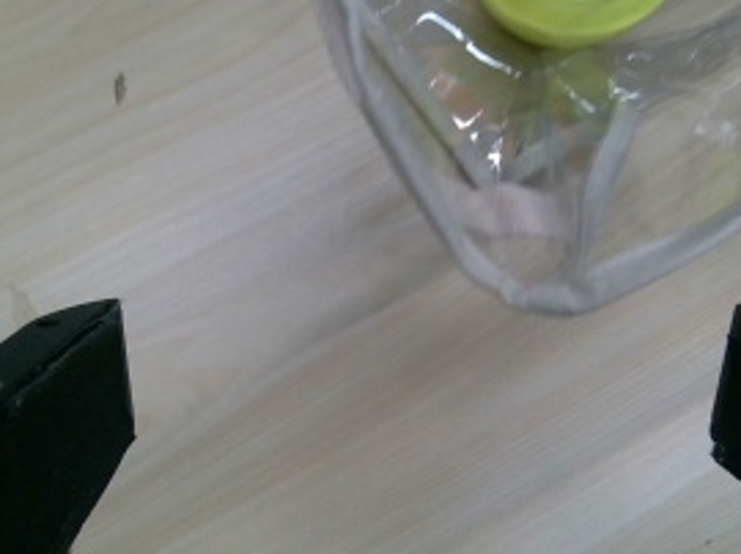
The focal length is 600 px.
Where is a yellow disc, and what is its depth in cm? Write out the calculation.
Location: (563, 20)
Edge pixels: (483, 4), (656, 7)
Size in pixels = sqrt((656 - 483)^2 + (7 - 4)^2) = 173 px
Physical size: about 6.9 cm
Distance = focal length * physical size / size in pixels = 600 * 6.9 / 173 = 23.9 cm
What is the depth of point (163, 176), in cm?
26.8
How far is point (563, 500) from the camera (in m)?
0.236
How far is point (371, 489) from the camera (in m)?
0.238
